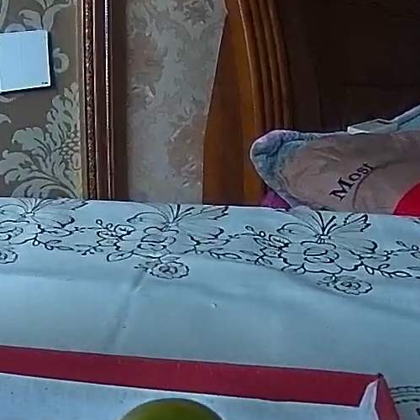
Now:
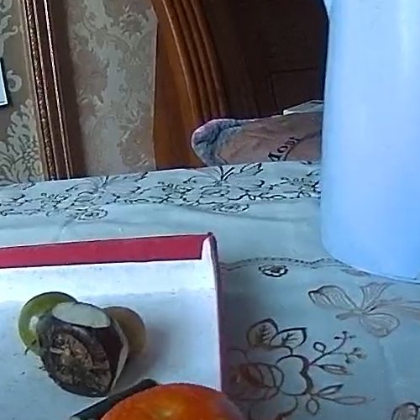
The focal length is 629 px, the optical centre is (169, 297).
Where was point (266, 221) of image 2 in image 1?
[398, 316]
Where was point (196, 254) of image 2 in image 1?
[352, 400]
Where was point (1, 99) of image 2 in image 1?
[44, 79]
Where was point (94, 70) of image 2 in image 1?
[150, 57]
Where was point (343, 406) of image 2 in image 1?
out of view
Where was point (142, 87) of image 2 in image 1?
[199, 83]
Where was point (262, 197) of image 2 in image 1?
[382, 272]
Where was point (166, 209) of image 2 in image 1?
[266, 276]
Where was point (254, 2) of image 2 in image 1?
[330, 4]
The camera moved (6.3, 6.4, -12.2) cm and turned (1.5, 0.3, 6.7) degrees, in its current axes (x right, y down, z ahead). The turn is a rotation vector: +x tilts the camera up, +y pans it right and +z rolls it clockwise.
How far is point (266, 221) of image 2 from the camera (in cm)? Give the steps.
Same point in image 1: (398, 316)
Lens distortion: too large to triangulate
Depth by eye ≈ 48.5 cm
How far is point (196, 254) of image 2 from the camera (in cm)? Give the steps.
Same point in image 1: (352, 400)
Lens distortion: too large to triangulate
Depth by eye ≈ 36.9 cm
